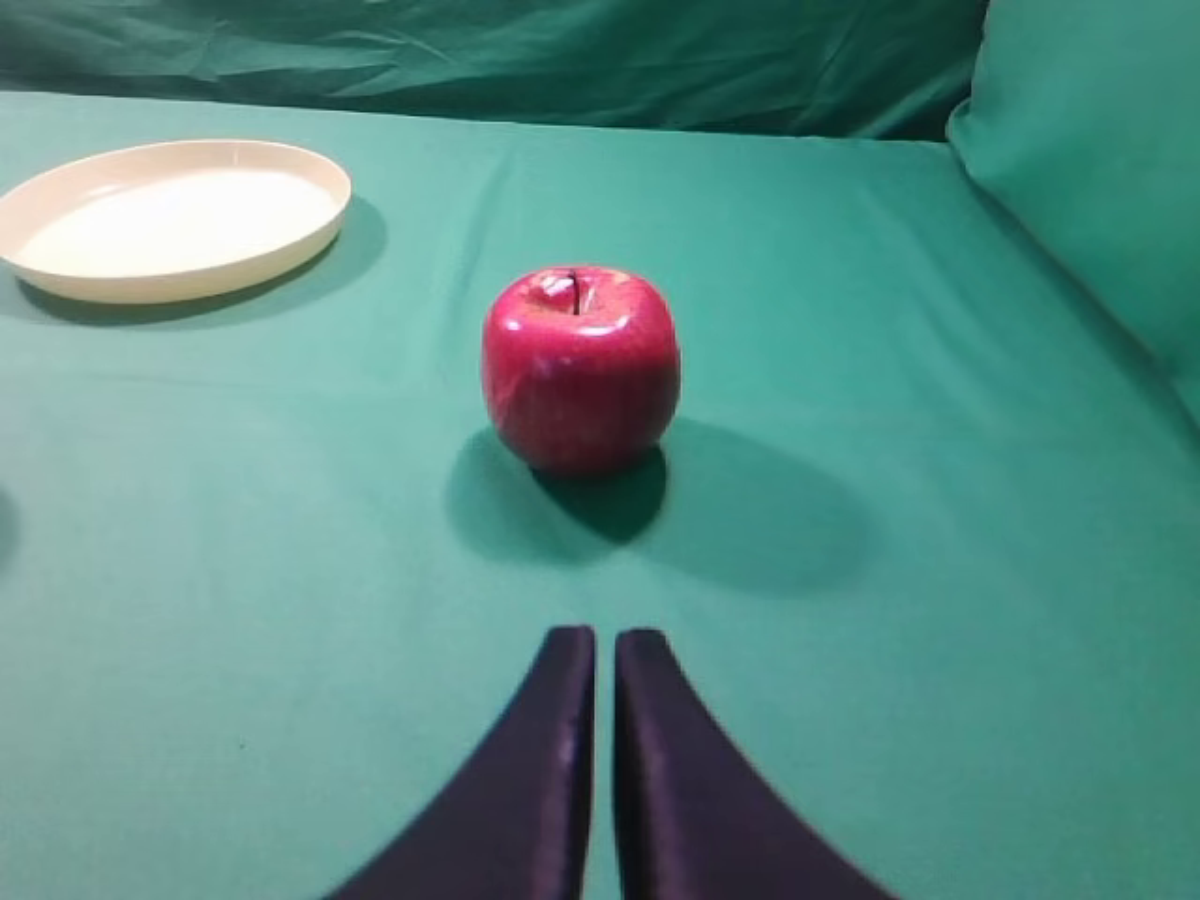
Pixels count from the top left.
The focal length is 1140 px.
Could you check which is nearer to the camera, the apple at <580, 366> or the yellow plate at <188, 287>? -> I'd say the apple.
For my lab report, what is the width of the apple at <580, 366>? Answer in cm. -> Approximately 6.1cm.
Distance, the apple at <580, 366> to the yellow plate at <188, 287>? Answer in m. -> 0.211m or so.
